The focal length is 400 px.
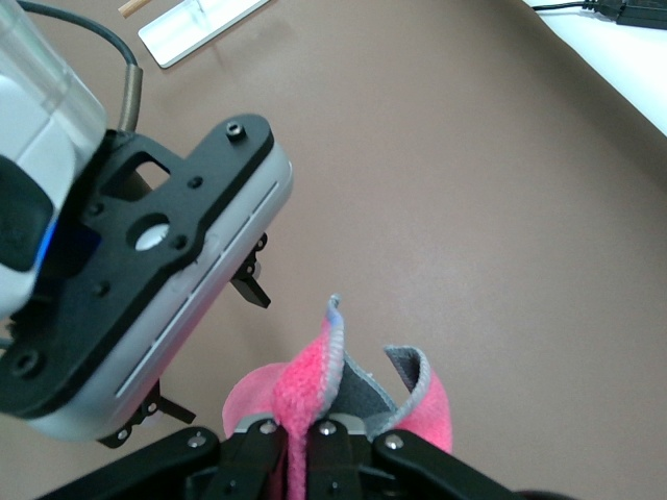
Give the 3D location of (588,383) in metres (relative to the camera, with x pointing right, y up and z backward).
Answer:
(0.275, -0.144, -0.435)

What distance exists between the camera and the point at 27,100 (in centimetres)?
13.5

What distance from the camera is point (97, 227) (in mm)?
157

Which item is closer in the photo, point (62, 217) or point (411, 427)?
point (411, 427)

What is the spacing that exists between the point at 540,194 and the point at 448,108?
17.5 cm

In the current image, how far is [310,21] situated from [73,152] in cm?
62.3

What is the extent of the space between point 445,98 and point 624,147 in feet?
0.79

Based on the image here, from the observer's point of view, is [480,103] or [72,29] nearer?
[480,103]

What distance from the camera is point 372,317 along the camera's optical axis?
49.5 cm

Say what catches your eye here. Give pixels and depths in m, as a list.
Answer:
- towel (303,380): 0.133 m
- rack (198,25): 0.698 m

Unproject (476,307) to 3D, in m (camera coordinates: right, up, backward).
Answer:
(0.167, -0.067, -0.479)

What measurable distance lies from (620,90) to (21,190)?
0.67 m

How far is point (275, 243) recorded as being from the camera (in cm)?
54.7

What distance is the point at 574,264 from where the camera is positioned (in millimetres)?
477

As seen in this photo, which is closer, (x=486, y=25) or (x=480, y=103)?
(x=480, y=103)

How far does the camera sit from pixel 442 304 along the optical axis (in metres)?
0.49

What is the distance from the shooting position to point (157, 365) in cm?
14.7

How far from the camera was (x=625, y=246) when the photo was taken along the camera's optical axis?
47.4cm
